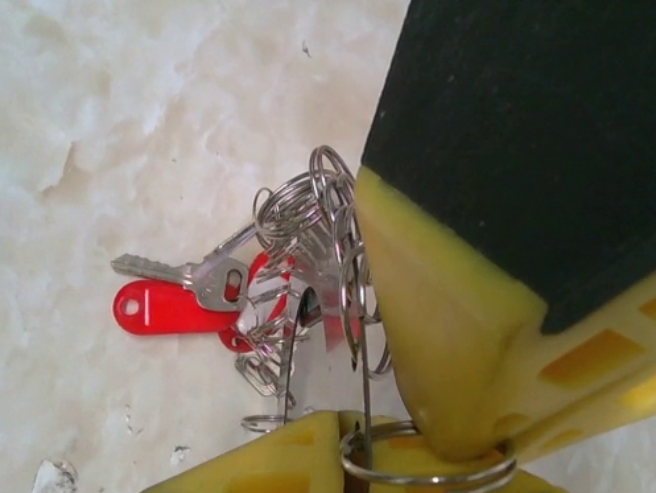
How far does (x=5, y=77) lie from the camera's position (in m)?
0.203

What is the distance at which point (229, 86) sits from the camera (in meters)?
0.242

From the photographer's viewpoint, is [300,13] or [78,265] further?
[300,13]

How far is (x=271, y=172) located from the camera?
9.54 inches

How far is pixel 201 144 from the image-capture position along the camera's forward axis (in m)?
0.231

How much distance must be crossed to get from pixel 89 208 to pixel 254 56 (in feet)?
0.348

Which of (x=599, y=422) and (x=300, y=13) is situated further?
(x=300, y=13)

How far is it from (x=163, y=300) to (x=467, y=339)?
0.562 ft

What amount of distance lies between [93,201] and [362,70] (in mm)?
152

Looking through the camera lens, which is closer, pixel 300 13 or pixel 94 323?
pixel 94 323

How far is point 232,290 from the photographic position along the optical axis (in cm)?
20.7

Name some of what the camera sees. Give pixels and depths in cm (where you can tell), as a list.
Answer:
- red tag [169, 312]: 20.2 cm
- split ring [428, 465]
- silver key [182, 274]: 20.9 cm

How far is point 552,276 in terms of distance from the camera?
41 mm

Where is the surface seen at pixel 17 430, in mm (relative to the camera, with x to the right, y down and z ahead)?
(-106, 63, 181)

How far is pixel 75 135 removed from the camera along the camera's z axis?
8.25 inches

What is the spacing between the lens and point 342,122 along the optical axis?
0.265 meters

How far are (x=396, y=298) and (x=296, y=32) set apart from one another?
236 mm

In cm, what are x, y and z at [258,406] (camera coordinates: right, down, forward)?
(-2.9, 6.6, 21.7)
